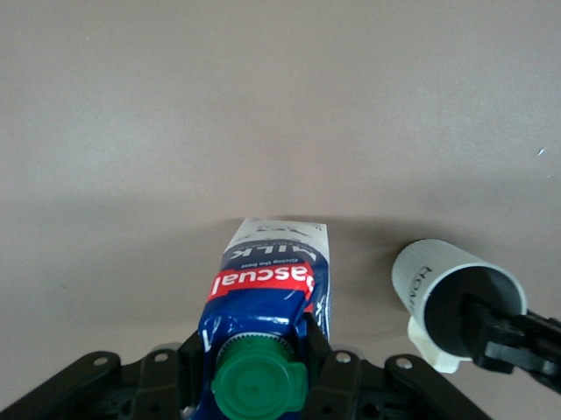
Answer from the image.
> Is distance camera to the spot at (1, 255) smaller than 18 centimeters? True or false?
false
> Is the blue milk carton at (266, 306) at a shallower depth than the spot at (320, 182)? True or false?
true
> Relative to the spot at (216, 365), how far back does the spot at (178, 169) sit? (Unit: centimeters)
about 22.8 centimeters
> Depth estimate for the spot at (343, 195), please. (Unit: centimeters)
about 35.1 centimeters
